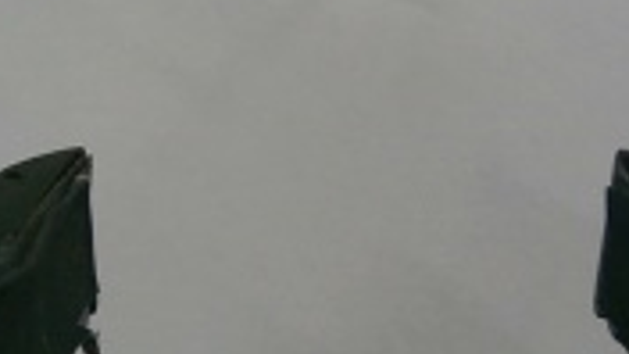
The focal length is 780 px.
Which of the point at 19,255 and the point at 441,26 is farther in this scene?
the point at 441,26

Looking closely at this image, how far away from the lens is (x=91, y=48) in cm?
20.5

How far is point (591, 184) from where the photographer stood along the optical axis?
7.13 inches

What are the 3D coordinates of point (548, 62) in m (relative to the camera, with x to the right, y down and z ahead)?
(0.059, -0.029, 0.200)

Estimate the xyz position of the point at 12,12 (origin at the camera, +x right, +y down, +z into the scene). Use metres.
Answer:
(-0.085, -0.046, 0.212)

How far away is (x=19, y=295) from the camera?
0.071 metres

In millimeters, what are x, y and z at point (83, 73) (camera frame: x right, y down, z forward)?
(-61, -27, 200)

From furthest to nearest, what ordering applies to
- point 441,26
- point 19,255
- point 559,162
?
point 441,26, point 559,162, point 19,255

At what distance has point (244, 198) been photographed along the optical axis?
18.0 centimetres

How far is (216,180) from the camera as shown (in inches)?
7.19

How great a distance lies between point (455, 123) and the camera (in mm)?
191

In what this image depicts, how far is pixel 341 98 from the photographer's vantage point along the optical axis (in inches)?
7.67

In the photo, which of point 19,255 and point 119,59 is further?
point 119,59

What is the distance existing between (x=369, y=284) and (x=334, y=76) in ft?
0.188

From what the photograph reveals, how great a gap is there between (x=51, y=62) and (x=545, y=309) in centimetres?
13.6

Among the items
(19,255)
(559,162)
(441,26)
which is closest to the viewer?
(19,255)

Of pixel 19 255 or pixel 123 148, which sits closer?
pixel 19 255

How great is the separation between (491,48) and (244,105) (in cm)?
6.6

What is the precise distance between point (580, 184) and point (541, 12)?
5.4 cm

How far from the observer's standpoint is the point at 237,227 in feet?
0.578

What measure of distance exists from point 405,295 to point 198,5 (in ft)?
0.327

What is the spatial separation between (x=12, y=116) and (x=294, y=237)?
80mm

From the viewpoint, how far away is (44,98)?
0.644 ft
